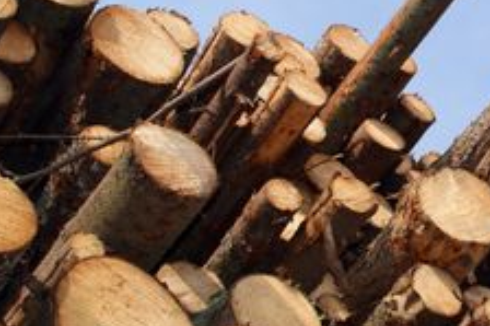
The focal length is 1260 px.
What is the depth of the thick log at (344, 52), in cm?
578.1
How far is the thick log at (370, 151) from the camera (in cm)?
550.0
